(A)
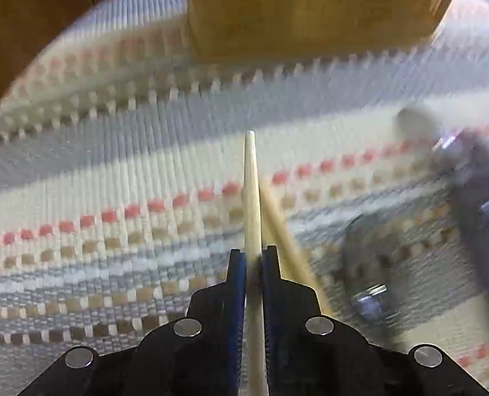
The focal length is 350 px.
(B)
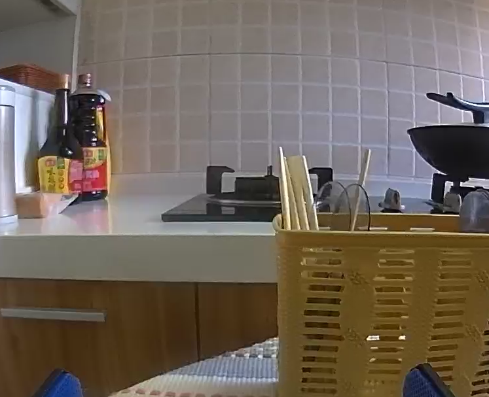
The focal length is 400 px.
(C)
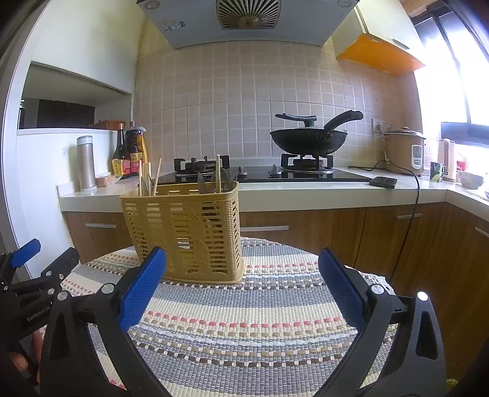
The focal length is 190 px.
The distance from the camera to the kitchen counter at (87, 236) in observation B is 15.9 in.
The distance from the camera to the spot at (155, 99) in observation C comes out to 35.3 in.
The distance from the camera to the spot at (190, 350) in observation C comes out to 6.0 in.
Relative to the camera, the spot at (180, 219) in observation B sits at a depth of 19.3 in.
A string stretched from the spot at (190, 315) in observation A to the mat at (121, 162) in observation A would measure 4.7 in.
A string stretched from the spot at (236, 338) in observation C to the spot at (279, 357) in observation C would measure 2.1 in.
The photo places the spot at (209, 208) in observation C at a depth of 9.3 in.
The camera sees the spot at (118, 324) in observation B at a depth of 16.6 in.
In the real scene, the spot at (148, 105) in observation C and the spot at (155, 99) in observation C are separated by 2.3 in, point to point.
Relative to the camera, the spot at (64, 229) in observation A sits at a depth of 6.5 in.
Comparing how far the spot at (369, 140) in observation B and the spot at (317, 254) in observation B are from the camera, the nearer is the spot at (317, 254) in observation B.
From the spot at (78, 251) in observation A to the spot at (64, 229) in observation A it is 0.6 in.
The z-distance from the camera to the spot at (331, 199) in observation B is 28.1 in.
